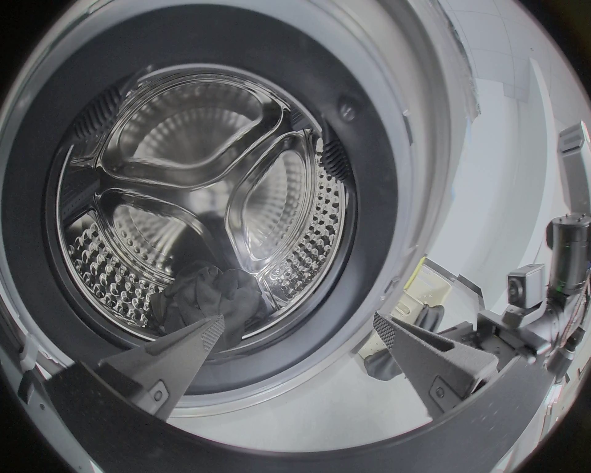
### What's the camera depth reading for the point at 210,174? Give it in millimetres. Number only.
272

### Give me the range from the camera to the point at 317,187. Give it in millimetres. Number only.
371

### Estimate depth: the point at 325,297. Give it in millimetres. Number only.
209

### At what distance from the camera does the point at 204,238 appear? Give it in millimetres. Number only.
323

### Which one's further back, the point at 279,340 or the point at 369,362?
point at 369,362

